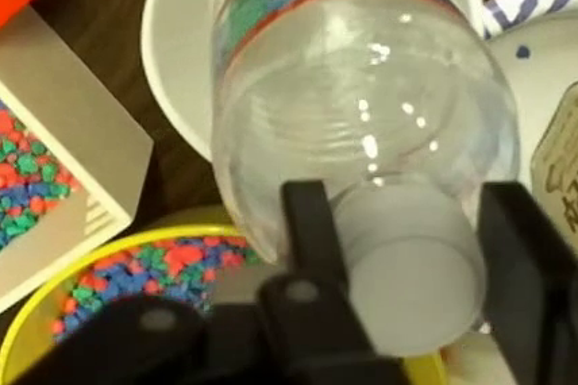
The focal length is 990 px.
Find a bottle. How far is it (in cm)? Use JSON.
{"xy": [359, 85], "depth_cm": 18.8}
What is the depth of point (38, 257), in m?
0.376
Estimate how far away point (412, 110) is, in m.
0.184
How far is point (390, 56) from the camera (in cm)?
19.0
